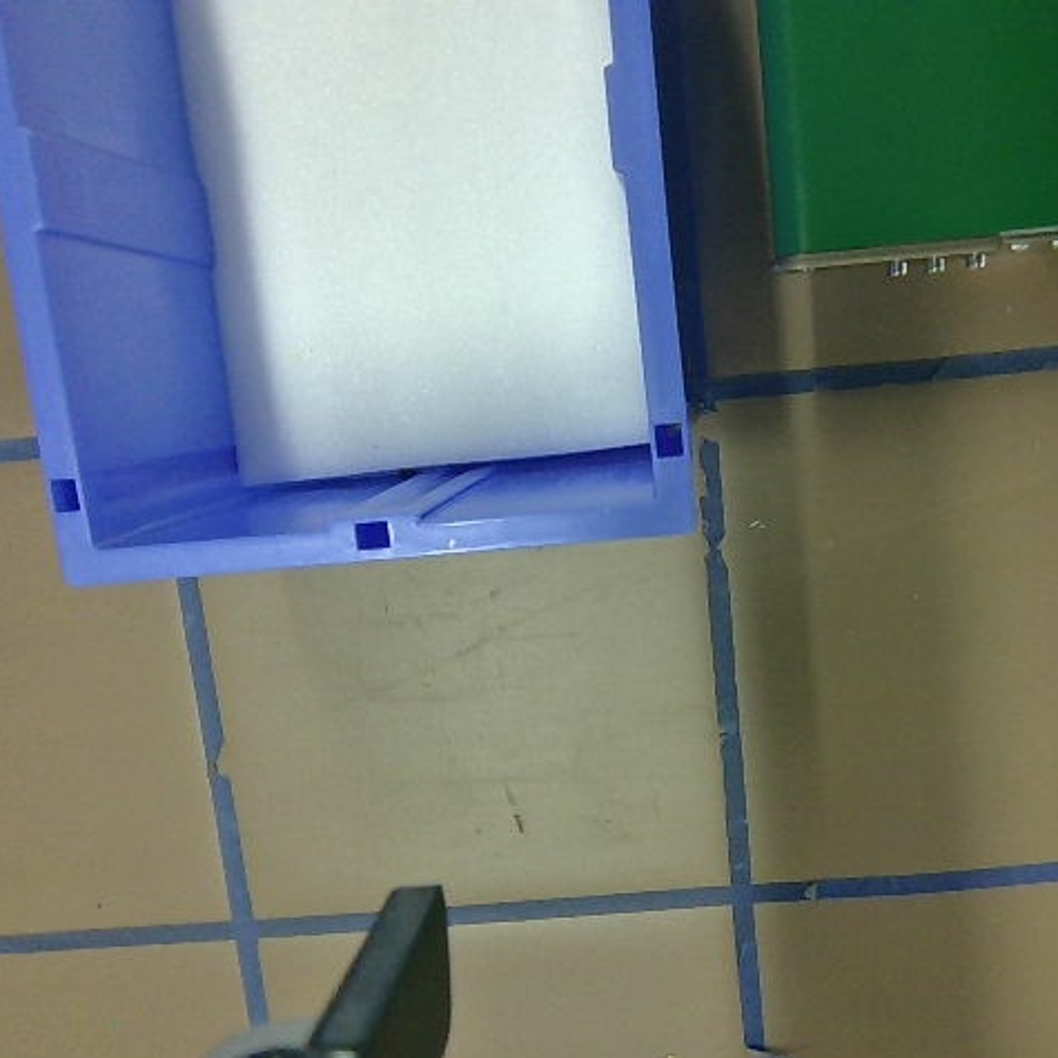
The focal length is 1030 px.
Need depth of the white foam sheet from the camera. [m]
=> The camera is separated from the white foam sheet by 0.407 meters.
